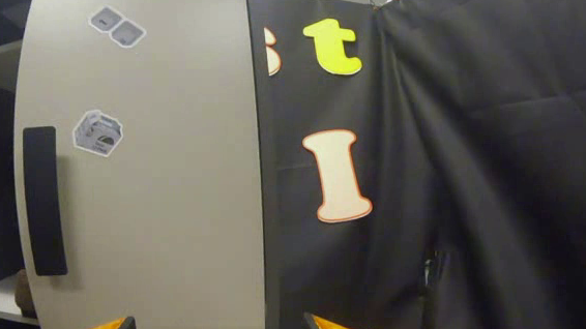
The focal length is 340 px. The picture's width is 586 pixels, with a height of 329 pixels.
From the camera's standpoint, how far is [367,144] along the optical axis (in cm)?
111.2

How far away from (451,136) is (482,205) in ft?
0.887

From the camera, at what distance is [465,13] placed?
86.2 centimetres

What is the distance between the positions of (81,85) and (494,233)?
40.78 inches

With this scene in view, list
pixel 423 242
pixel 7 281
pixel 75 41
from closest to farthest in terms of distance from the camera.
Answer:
pixel 75 41 → pixel 7 281 → pixel 423 242

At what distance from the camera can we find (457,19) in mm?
900

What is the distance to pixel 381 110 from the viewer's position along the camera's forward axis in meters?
1.172

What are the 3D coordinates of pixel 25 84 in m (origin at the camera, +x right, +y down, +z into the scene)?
(-0.201, -0.077, 0.186)

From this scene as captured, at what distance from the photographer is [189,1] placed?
0.938 ft

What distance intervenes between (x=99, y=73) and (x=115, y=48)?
1.24 inches

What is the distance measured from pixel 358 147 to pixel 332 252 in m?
0.400

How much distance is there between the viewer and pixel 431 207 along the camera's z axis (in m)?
1.085

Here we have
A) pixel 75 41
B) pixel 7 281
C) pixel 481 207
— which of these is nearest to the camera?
pixel 75 41

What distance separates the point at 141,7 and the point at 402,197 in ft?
3.380

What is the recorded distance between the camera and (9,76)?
1.389 ft

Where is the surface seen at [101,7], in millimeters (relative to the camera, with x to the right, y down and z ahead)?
(-160, -166, 229)

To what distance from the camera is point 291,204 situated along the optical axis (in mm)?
1006

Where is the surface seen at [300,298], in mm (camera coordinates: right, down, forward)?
(41, 476, 970)

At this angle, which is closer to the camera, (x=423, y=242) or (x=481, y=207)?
(x=481, y=207)

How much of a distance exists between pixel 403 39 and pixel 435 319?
1.147m

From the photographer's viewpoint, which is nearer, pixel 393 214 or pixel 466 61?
pixel 466 61

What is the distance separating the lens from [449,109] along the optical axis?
1.000 metres

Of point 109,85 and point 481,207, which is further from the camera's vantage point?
point 481,207
